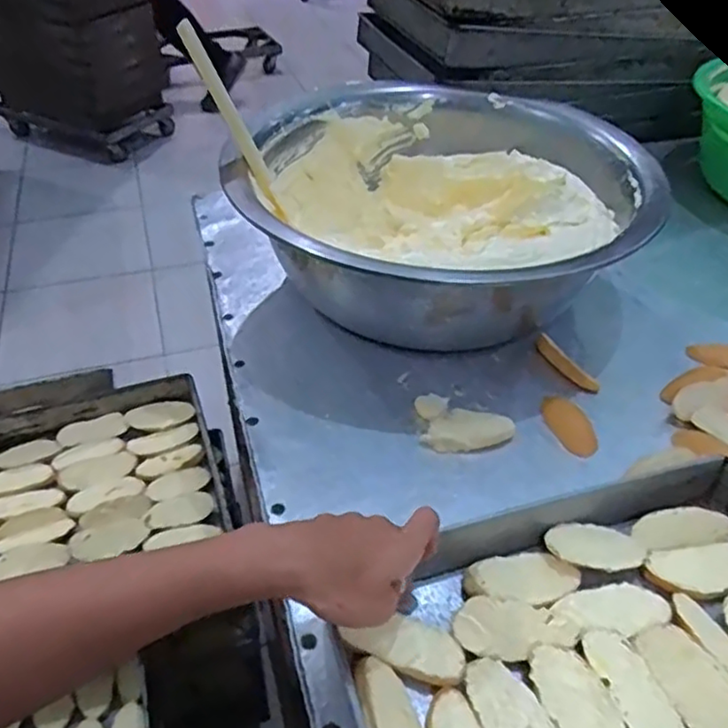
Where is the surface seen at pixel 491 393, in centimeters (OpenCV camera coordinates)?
(13.2, 3.1, 66.9)

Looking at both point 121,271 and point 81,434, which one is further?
point 121,271

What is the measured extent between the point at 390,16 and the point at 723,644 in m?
1.058

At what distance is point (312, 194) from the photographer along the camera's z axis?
0.848m

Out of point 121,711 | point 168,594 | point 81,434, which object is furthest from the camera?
point 81,434

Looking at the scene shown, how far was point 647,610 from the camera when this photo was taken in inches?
18.83

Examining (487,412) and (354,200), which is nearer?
(487,412)

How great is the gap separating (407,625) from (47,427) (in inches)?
25.07

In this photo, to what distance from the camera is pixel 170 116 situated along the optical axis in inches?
94.49

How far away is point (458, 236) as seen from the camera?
72.2 centimetres

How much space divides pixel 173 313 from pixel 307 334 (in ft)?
3.368

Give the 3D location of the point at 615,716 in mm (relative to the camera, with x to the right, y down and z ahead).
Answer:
(163, 229, 423)

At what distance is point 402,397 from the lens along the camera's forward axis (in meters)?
0.660

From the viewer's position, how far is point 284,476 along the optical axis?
58.3 cm

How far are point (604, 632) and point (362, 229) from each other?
56.5 centimetres

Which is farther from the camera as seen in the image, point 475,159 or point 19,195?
point 19,195

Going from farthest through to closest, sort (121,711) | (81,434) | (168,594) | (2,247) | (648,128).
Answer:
(2,247) > (648,128) > (81,434) > (121,711) > (168,594)

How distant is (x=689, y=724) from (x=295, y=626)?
273mm

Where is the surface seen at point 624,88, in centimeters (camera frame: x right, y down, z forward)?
(41.5, -43.9, 103.4)

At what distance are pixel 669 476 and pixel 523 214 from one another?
306 mm

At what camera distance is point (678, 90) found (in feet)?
3.412

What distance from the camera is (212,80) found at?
0.695m

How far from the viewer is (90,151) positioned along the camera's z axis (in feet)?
7.203
